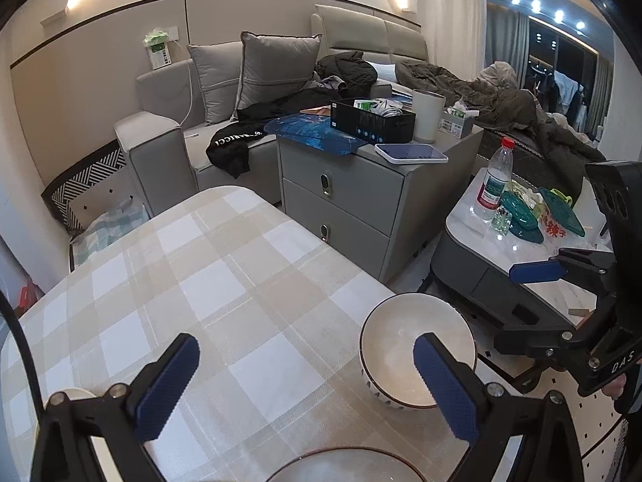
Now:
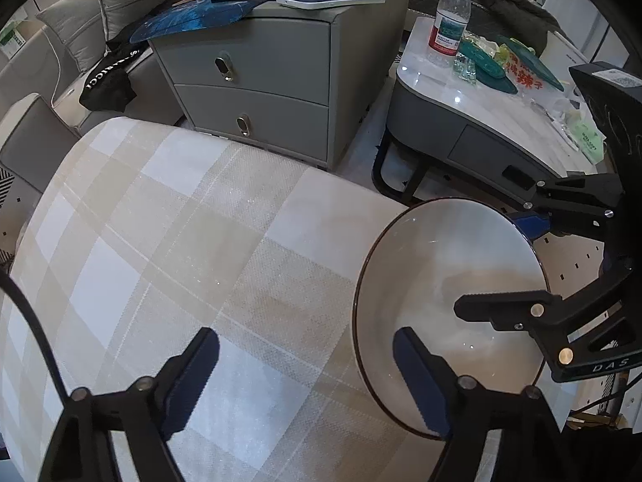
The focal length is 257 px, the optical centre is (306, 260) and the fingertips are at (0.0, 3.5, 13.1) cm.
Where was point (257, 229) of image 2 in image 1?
[327, 293]
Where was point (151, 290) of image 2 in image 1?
[251, 301]
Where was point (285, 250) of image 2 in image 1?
[340, 310]
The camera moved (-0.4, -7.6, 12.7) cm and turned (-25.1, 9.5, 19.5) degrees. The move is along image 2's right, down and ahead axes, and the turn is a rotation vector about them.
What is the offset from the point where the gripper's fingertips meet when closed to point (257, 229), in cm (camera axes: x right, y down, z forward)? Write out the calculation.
Match in image 1: (327, 293)
Lens distortion: small
Corrected for the turn = (327, 293) rotated by (25.1, -9.5, -19.5) degrees = (275, 178)
Parallax in y = 178 − 229 = -51 px
Pixels from centre = 178 − 260 = -82 px
Depth = (focal length × move down − pixels from centre × move ahead) ÷ parallax = (257 × (-7.6) − (-82) × 12.7) ÷ (-51) = (-1953.2 − (-1041.4)) ÷ (-51) = -911.8 ÷ (-51) = 17.9 cm
Right of the camera = (x − centre x) × depth ÷ focal length = (257 − 306) × 17.9 ÷ 257 = -3.4 cm
Down from the camera = (y − centre y) × depth ÷ focal length = (229 − 260) × 17.9 ÷ 257 = -2.2 cm
From the fingertips = (right, down, depth) − fingertips = (-3.4, -2.2, 17.9) − (0.0, 3.5, 13.1) = (-3.4, -5.7, 4.8) cm
Would the fingertips close on that exact spot? no
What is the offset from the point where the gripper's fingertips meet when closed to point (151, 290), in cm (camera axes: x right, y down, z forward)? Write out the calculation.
Match in image 1: (251, 301)
Lens distortion: large, but it mostly cancels out here
Corrected for the turn = (251, 301) rotated by (25.1, -9.5, -19.5) degrees = (202, 213)
Parallax in y = 213 − 290 = -77 px
Pixels from centre = 213 − 260 = -47 px
Depth = (focal length × move down − pixels from centre × move ahead) ÷ parallax = (257 × (-7.6) − (-47) × 12.7) ÷ (-77) = (-1953.2 − (-596.9)) ÷ (-77) = -1356.3 ÷ (-77) = 17.6 cm
Right of the camera ≈ -12.3 cm
Down from the camera ≈ 2.4 cm
From the fingertips = (right, down, depth) − fingertips = (-12.3, 2.4, 17.6) − (0.0, 3.5, 13.1) = (-12.3, -1.1, 4.5) cm
Would the fingertips close on that exact spot? no
